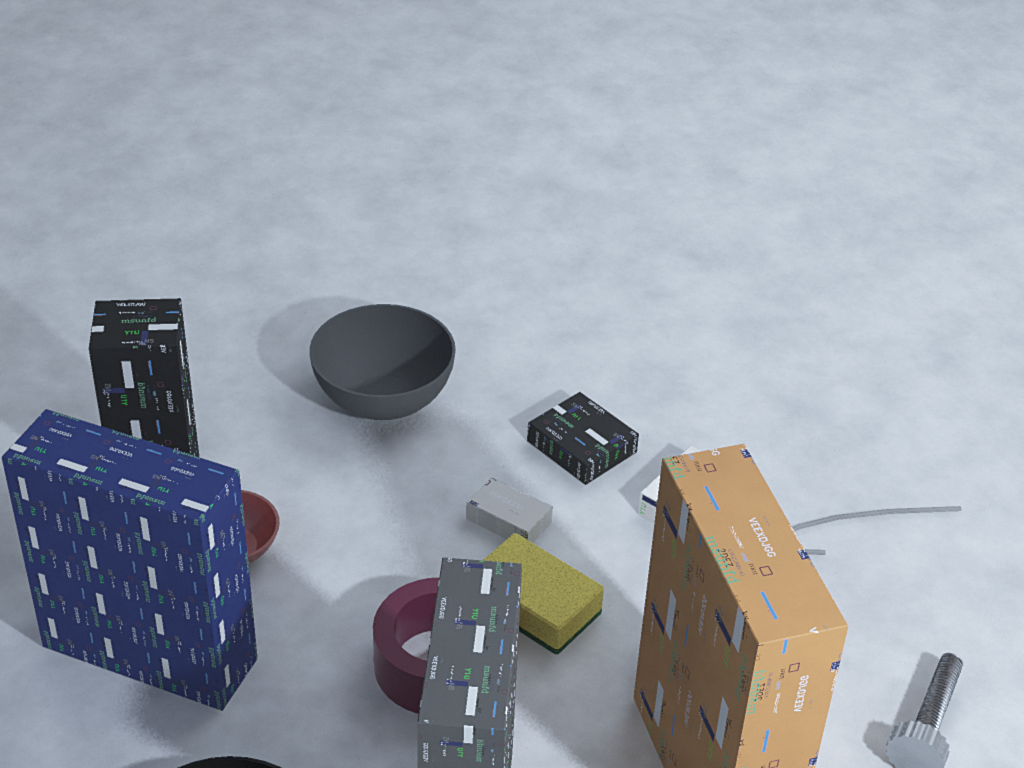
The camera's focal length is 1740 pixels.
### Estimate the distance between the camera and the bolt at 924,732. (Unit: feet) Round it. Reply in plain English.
Roughly 5 ft.

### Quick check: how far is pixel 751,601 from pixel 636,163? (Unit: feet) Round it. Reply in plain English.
Somewhere around 3 ft.

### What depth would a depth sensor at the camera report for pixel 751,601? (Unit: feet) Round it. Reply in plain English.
Looks like 4 ft.

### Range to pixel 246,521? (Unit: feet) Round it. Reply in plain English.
Roughly 5 ft from the viewpoint.

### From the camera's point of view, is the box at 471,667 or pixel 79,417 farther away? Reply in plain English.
Pixel 79,417 lies farther out.

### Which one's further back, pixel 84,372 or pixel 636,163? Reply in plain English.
Pixel 636,163 is the more distant one.

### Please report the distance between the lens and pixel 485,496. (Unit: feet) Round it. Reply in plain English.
The camera is 5 ft from pixel 485,496.

